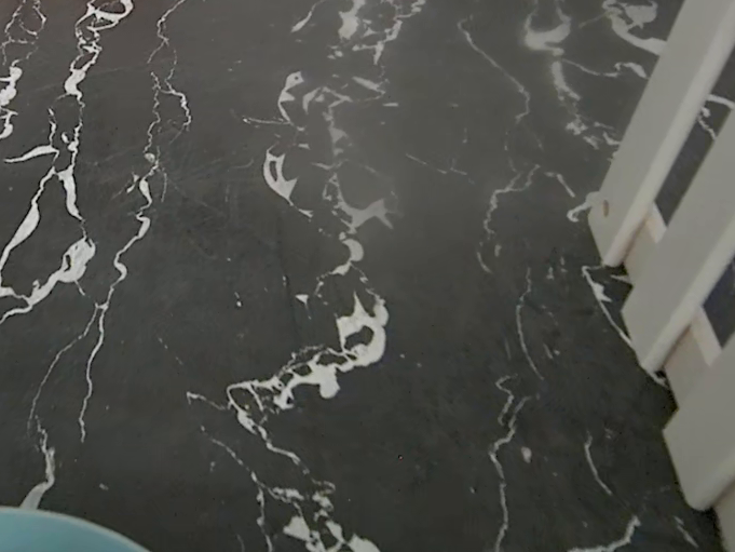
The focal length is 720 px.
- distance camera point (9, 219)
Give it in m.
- 0.266 m from the camera.
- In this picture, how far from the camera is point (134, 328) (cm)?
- Maybe 24.5 cm.
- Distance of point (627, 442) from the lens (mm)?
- 248 mm.
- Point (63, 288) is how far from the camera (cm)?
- Approximately 25.0 cm.
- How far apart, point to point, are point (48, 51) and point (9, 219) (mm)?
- Looks like 114 mm.
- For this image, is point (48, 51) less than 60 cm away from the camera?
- yes
